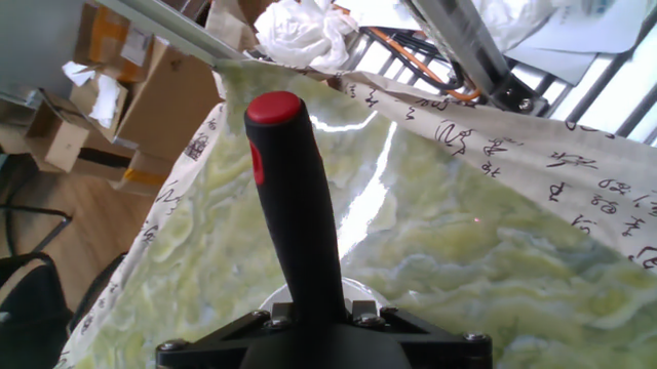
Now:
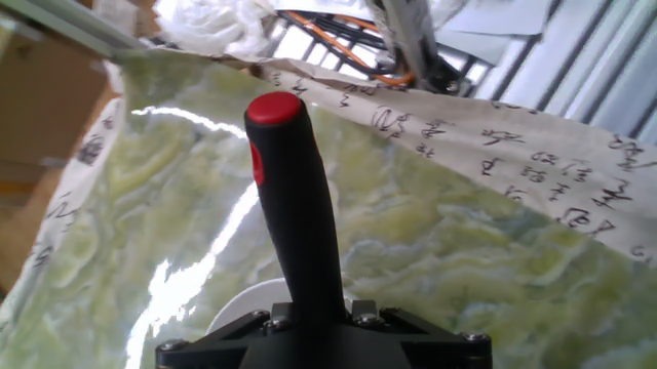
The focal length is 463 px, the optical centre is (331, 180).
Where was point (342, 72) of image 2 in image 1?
[416, 86]
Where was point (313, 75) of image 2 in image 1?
[385, 88]
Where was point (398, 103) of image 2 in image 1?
[467, 119]
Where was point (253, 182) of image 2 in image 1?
hidden
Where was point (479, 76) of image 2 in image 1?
[558, 95]
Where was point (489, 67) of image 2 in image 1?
[568, 86]
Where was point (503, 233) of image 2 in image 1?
[565, 265]
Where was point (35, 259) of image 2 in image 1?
[143, 235]
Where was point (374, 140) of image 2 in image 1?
[438, 155]
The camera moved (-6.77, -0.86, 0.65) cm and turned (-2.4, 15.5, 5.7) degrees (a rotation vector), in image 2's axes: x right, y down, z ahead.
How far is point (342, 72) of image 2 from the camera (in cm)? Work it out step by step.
Match in image 1: (416, 86)
Lens distortion: small
Corrected for the turn = (416, 86) rotated by (2.4, -15.5, -5.7) degrees = (279, 65)
Shift in x = 279 - 342 = -63 px
Pixels from centre = 279 - 331 = -52 px
Depth = (focal length · move right - pixels from centre · move ahead) / shift = (463 · (-6.77) - (-52) · 0.65) / (-63) = (-3134.51 - (-33.8)) / (-63) = -3100.71 / (-63) = 49.2 cm
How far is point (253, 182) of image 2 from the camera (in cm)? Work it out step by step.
Match in image 1: hidden, so can't triangulate
Depth by eye ≈ 50.6 cm
